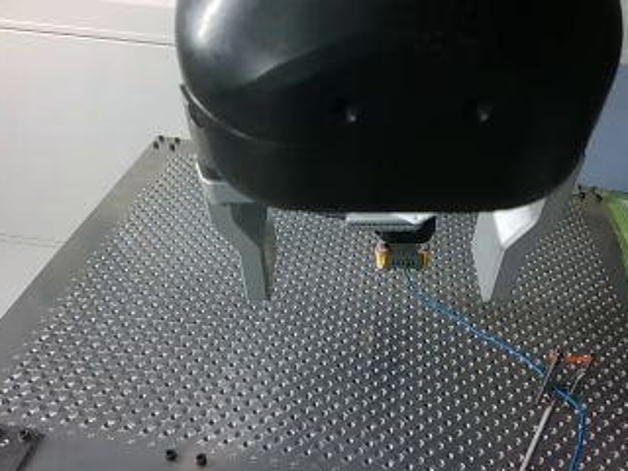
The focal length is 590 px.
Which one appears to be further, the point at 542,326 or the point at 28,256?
the point at 28,256

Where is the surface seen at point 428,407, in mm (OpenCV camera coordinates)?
(124, 185, 633)

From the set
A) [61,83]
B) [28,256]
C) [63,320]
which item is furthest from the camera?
[28,256]

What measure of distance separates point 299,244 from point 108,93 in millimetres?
1031

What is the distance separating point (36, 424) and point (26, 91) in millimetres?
1351

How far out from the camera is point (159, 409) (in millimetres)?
616

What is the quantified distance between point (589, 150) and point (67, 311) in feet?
3.250

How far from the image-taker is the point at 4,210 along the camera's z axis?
1960mm

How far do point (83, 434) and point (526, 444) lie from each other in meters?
0.443

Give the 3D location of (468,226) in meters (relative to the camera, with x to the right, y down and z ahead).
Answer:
(0.245, -0.014, 0.942)

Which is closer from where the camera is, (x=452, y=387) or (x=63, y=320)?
(x=452, y=387)

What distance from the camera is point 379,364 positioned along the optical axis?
2.238 ft

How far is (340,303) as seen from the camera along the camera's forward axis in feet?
2.525

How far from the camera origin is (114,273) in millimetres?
794

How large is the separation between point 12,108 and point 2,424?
1380mm

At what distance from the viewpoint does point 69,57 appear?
161.7cm

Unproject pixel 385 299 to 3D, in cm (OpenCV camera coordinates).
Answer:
(9.4, 8.4, 78.0)

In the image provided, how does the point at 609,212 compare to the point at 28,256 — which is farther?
the point at 28,256

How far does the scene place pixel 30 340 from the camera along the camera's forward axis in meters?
0.687

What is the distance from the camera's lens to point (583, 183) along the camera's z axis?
3.587 feet

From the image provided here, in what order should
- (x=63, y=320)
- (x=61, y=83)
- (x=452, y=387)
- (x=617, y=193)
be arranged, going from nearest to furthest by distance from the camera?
(x=452, y=387)
(x=63, y=320)
(x=617, y=193)
(x=61, y=83)

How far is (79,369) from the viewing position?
2.148 ft

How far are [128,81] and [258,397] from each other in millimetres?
1236
